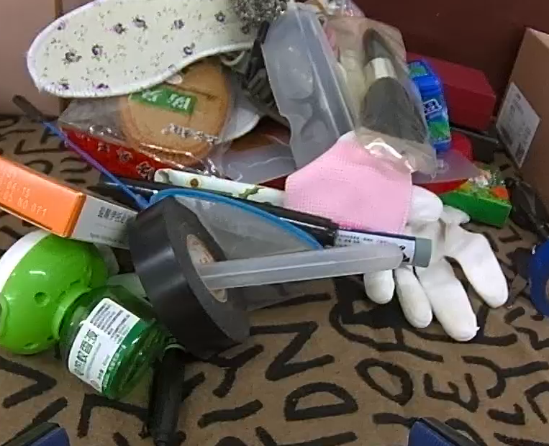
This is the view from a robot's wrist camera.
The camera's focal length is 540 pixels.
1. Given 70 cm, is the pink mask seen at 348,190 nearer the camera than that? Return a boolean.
true
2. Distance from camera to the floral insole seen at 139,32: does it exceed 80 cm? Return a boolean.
false
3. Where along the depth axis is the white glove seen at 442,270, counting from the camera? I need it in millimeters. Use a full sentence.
The z-distance from the camera to the white glove seen at 442,270 is 319 mm.
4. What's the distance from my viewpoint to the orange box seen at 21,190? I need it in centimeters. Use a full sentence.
From the lens, the orange box seen at 21,190 is about 20.5 cm away.
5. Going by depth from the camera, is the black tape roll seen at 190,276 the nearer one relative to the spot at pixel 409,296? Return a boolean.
true
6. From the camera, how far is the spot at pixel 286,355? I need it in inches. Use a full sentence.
Looking through the camera, the spot at pixel 286,355 is about 10.3 in away.
